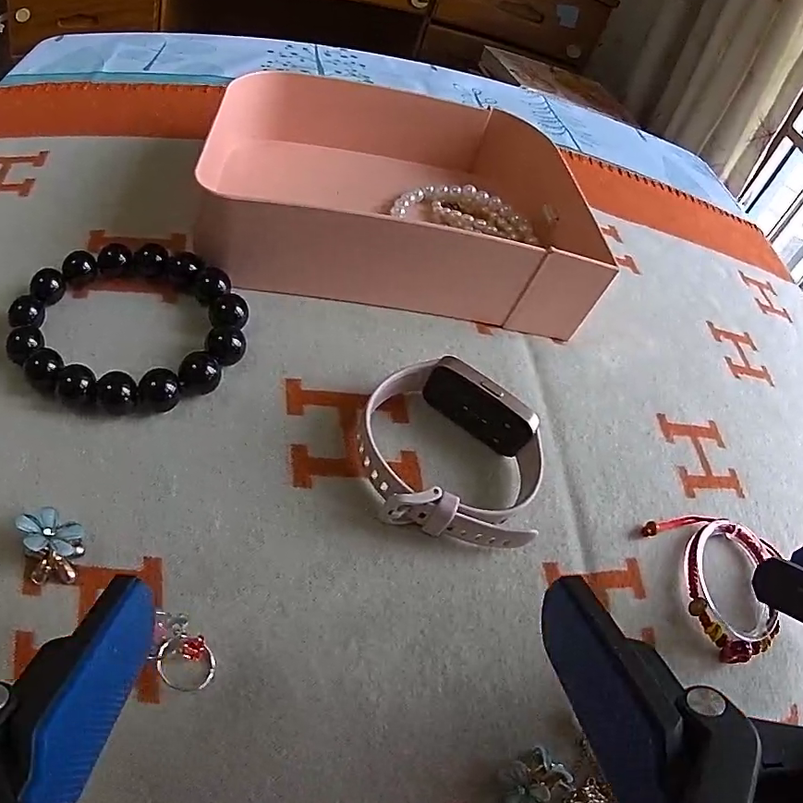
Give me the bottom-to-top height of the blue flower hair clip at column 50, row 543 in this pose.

1.6 centimeters

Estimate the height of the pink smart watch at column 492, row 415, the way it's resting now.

2.2 centimeters

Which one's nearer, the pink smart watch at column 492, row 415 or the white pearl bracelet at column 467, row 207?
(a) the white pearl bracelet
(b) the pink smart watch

(b) the pink smart watch

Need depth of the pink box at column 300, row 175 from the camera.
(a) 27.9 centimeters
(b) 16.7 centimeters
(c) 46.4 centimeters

(a) 27.9 centimeters

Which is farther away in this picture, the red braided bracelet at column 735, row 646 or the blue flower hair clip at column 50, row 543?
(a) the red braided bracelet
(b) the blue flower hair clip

(a) the red braided bracelet

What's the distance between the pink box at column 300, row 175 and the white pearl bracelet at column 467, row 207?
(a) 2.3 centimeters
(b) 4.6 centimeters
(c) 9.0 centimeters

(c) 9.0 centimeters

